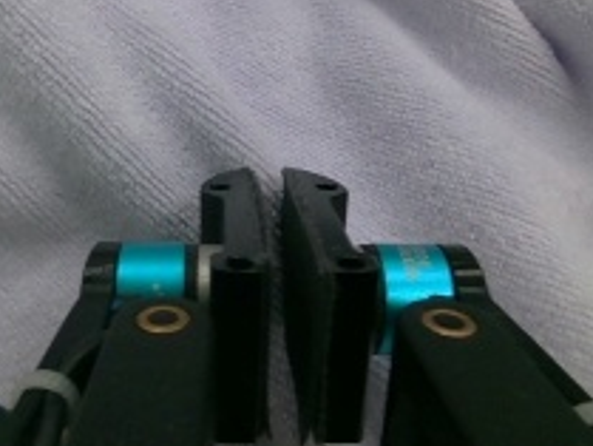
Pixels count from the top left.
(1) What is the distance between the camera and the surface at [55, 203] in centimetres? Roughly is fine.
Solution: 10 centimetres.
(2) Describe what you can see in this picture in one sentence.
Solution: The two black fingers of my gripper, with shiny teal parts beside them, are in front of a pale greyish-purple ribbed cloth with soft folds.
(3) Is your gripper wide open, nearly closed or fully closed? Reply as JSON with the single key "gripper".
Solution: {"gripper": "nearly closed"}
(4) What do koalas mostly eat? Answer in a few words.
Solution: Eucalyptus leaves
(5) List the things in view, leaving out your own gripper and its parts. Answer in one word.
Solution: Cloth
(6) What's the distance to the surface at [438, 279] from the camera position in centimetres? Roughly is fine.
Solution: 8 centimetres.
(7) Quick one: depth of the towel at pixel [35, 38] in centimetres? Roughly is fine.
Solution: 10 centimetres.
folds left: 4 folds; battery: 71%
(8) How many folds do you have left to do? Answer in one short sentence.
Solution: I have 4 folds left to do.
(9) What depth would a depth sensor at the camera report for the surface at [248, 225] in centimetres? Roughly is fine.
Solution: 9 centimetres.
